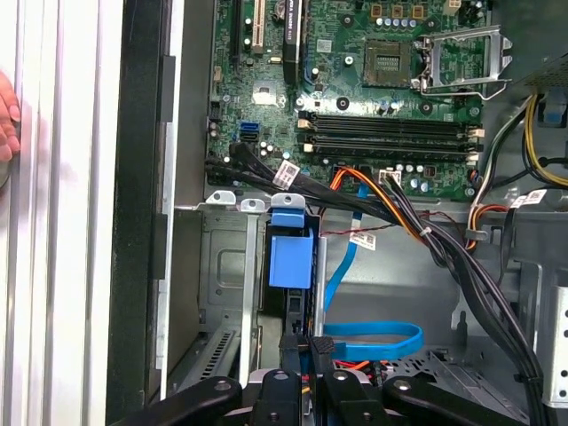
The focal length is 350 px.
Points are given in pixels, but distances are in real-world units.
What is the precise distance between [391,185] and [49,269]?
1.103ft

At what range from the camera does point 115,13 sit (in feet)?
1.121

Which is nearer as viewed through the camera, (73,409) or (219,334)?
(219,334)

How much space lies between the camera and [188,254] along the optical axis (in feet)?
0.941

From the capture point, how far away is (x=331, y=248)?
0.339 meters

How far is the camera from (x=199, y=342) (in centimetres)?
33.2

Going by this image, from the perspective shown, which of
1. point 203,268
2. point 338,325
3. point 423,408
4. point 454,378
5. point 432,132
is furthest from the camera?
point 203,268

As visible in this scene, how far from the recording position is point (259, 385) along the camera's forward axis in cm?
11.1

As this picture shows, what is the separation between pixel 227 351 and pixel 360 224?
0.146m

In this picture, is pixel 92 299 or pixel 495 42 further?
pixel 92 299

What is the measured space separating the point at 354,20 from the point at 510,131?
172 mm

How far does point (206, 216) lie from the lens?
33.7 centimetres

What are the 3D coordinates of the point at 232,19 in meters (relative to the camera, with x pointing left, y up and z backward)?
(0.045, 0.179, -0.314)

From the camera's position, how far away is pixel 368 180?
0.907 ft

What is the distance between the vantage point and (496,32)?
0.957 ft

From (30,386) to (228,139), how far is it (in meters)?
0.317

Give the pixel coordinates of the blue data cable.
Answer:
[377,351]

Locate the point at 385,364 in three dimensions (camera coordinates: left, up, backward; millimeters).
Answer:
(-92, -130, -312)
